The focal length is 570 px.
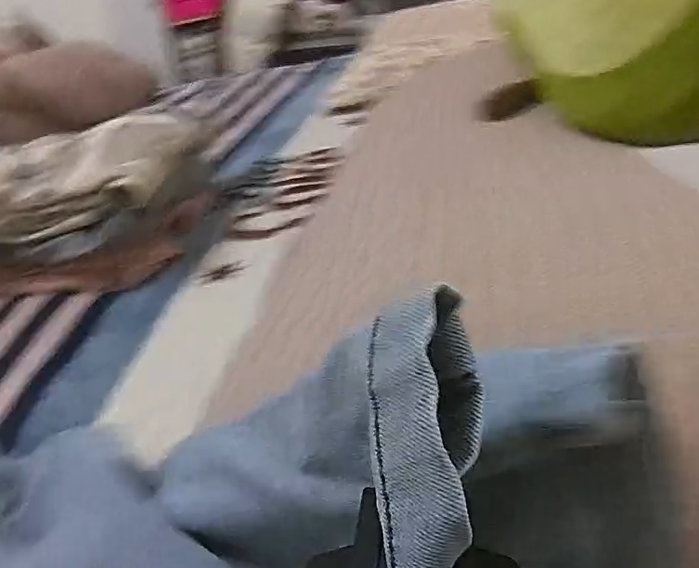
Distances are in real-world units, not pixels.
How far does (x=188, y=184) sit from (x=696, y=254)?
0.487m

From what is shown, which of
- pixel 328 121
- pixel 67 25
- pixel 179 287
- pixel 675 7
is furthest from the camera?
pixel 67 25

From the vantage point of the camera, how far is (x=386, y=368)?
0.105 metres

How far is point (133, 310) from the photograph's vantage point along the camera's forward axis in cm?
46.3

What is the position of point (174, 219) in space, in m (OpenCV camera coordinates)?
(-0.174, -0.067, 0.550)

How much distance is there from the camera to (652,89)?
34.0cm

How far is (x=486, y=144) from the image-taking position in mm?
421

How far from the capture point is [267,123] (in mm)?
868

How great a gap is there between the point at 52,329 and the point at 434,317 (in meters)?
0.453

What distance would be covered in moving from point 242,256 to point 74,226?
6.64 inches

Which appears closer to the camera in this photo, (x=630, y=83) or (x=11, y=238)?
(x=630, y=83)

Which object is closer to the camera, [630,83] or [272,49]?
[630,83]

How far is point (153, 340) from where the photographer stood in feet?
1.370

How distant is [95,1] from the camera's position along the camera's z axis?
283.7 centimetres

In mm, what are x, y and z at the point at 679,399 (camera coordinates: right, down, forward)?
(97, 32, 146)

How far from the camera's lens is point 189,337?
0.409 meters

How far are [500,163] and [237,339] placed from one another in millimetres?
220

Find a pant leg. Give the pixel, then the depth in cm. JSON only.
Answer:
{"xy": [416, 453], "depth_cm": 9.5}
